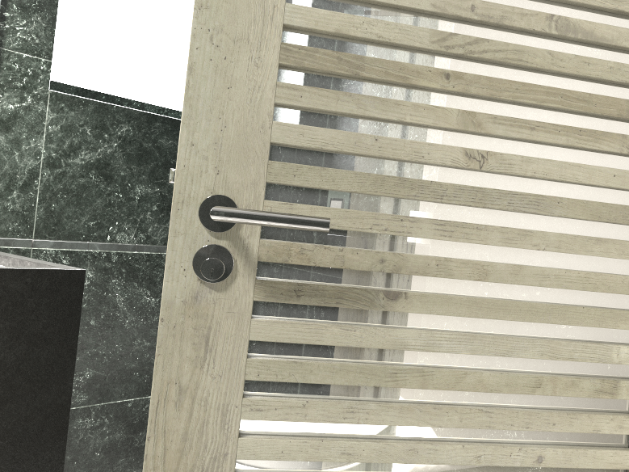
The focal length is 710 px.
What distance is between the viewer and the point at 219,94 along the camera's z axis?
120 cm

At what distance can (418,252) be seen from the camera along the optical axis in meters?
1.24

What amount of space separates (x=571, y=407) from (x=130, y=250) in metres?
1.78

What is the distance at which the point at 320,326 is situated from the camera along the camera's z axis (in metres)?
1.21

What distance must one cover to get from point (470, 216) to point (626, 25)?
1.56 feet

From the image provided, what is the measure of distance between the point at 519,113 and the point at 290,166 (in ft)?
1.39

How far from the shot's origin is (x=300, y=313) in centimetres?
123

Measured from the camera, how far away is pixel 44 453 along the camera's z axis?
5.94ft

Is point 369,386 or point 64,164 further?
point 64,164

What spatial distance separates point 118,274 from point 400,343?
5.28 feet

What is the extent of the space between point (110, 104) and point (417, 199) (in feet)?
5.27

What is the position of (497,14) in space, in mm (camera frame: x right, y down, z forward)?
(322, -393, 1213)

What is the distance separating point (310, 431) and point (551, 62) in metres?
0.78

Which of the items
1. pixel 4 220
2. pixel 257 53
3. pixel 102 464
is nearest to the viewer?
pixel 257 53

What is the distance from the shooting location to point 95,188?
2.52m

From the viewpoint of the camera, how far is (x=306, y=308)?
1.23 m

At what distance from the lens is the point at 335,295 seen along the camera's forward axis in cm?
121

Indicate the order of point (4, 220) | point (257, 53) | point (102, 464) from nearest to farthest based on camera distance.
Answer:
point (257, 53) < point (4, 220) < point (102, 464)

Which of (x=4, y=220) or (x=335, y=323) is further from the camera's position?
(x=4, y=220)

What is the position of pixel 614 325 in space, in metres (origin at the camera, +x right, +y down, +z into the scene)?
(0.55, 0.17, 1.24)

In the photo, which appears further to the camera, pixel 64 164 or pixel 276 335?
pixel 64 164

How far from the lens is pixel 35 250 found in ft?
7.89

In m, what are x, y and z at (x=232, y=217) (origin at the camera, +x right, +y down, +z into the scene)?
(-0.12, -0.03, 1.12)
